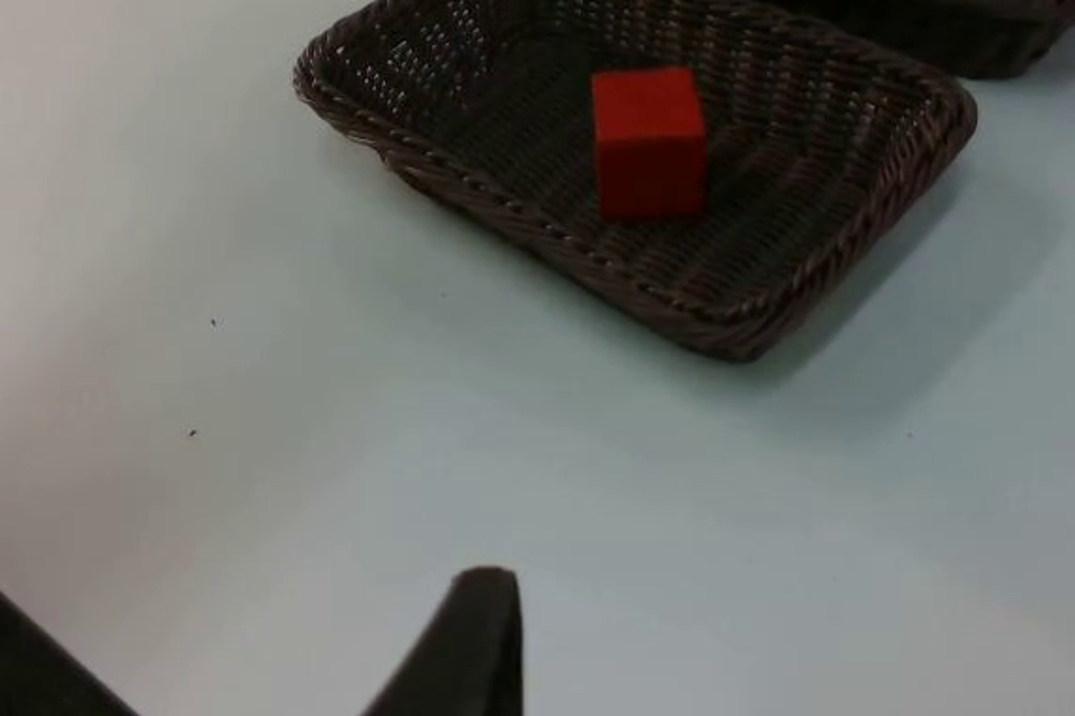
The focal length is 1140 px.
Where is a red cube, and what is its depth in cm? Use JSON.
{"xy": [649, 108], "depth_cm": 52.4}
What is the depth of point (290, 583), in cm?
44.6
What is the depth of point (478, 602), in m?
0.106
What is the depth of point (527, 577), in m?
0.440
